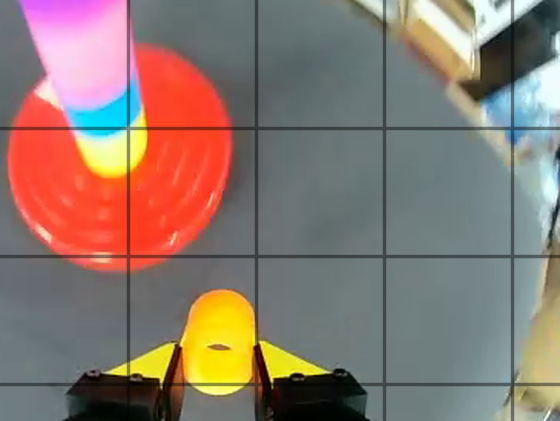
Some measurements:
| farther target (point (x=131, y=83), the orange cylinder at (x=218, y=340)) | Point (x=131, y=83). |
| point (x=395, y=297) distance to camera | 29.1 centimeters. |
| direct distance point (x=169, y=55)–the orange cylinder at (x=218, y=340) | 23.9 centimeters. |
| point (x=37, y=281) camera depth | 18.4 centimeters. |
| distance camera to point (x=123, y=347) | 20.0 centimeters. |
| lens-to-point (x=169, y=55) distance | 24.5 centimeters. |
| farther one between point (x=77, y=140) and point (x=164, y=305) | Point (x=164, y=305). |
